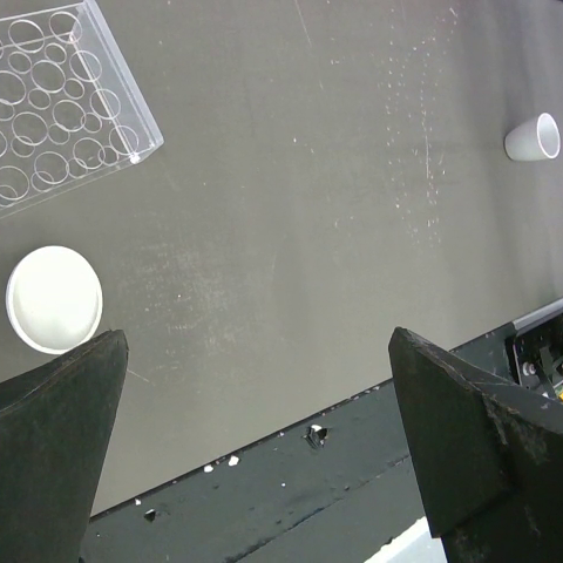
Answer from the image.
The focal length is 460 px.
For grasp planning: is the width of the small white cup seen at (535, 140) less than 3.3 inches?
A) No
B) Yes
B
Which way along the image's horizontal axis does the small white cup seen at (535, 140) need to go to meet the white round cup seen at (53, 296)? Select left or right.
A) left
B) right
A
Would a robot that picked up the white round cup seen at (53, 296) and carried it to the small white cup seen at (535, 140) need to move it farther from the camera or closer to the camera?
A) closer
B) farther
B
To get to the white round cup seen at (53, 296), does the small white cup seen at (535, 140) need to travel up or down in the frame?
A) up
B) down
B
